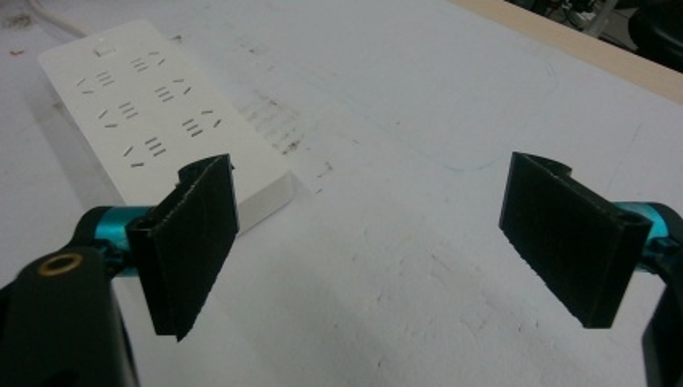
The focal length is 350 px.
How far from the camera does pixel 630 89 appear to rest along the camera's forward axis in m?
0.301

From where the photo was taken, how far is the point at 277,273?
0.201 metres

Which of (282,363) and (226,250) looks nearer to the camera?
(226,250)

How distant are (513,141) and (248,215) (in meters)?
0.200

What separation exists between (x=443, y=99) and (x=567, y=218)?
8.81 inches

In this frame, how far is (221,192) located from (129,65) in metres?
0.222

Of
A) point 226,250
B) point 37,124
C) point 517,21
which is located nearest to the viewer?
point 226,250

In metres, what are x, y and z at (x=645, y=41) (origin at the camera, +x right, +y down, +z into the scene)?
(0.698, -0.348, 0.799)

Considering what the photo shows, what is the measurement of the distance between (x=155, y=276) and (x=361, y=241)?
151 millimetres

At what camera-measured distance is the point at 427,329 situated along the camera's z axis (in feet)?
0.607

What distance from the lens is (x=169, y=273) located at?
0.241 ft

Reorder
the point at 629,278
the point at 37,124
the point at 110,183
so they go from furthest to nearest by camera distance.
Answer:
the point at 37,124, the point at 110,183, the point at 629,278

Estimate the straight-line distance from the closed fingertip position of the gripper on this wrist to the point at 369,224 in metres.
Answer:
0.109

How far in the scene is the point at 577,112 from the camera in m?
0.283

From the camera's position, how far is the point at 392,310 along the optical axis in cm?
19.0

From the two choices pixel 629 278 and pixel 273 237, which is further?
pixel 273 237

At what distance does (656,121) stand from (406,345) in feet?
0.905

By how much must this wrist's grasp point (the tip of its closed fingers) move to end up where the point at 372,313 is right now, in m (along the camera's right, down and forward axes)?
(0.008, 0.059, 0.077)

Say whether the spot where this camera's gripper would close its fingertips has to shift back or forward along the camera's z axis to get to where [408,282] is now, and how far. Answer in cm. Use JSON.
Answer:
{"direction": "forward", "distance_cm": 8.7}

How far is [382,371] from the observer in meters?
0.173

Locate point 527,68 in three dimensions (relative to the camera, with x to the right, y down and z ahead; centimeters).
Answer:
(16.8, -11.2, 31.4)

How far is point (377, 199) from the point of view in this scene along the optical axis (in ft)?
0.759

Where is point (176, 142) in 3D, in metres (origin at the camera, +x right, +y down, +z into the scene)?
(-0.102, -0.031, 0.217)

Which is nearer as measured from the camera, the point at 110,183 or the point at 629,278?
the point at 629,278

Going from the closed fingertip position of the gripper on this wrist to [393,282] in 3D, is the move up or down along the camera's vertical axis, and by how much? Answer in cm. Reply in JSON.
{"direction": "down", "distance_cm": 4.5}

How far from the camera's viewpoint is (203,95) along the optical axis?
241 mm

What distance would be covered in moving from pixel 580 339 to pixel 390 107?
0.642 ft
